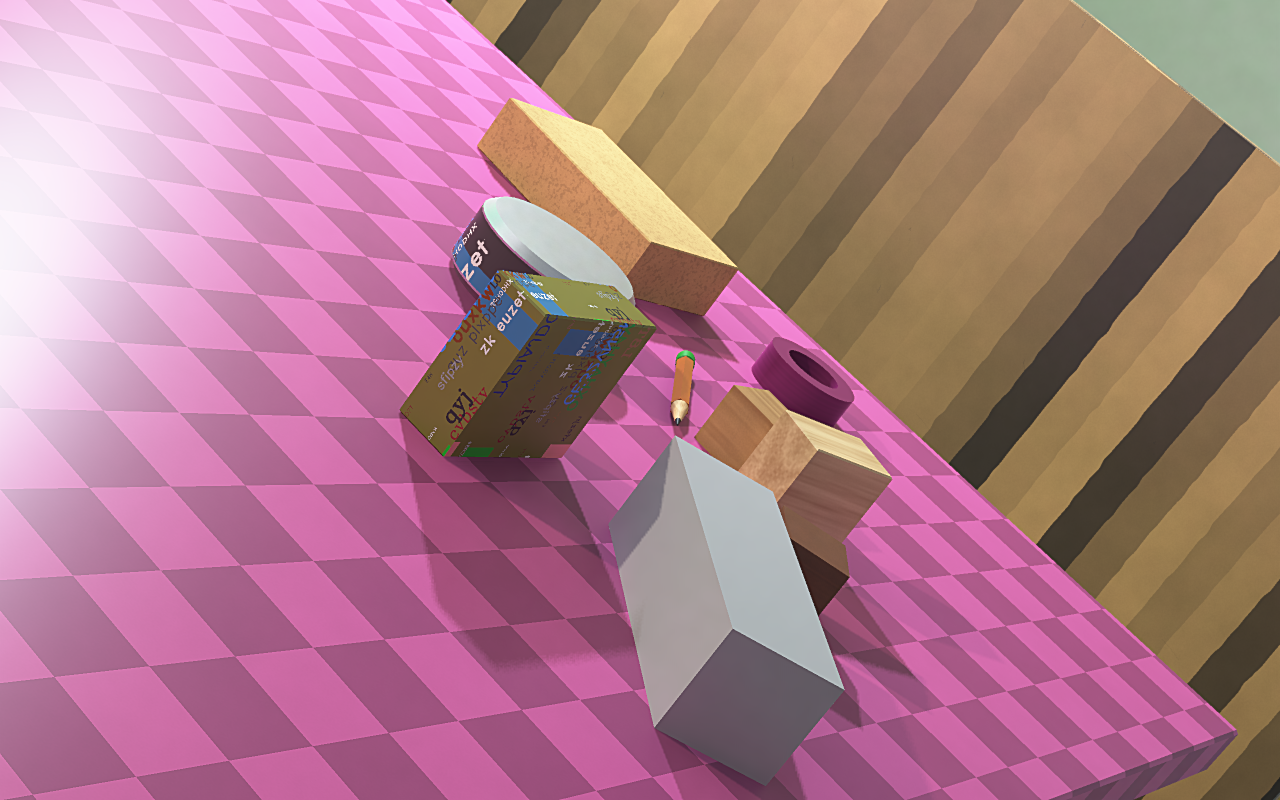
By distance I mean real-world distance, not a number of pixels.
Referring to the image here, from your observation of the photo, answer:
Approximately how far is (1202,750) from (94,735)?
73.6 cm

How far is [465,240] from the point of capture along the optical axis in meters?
1.078

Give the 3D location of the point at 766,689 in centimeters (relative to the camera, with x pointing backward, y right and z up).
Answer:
(-81.3, 4.4, -10.0)

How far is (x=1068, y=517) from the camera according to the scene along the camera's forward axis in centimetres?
157.0

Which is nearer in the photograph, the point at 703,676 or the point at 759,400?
the point at 703,676

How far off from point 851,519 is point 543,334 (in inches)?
9.38

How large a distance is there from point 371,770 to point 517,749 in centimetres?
7.5

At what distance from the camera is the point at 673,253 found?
3.990 ft

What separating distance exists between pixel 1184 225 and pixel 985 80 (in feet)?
0.568

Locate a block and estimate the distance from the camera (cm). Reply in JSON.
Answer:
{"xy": [818, 473], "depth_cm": 103.7}

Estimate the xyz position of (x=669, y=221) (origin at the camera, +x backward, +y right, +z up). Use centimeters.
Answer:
(-125.4, 1.6, 9.5)

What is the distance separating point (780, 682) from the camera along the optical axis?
0.812 metres

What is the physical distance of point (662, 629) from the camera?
33.40 inches

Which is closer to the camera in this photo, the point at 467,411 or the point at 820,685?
the point at 820,685

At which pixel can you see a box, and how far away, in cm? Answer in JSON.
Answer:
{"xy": [527, 367], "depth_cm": 89.3}

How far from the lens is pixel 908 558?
3.759ft

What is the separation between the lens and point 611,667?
83.3cm

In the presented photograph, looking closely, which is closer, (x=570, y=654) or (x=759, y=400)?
(x=570, y=654)

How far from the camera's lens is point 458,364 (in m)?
0.893
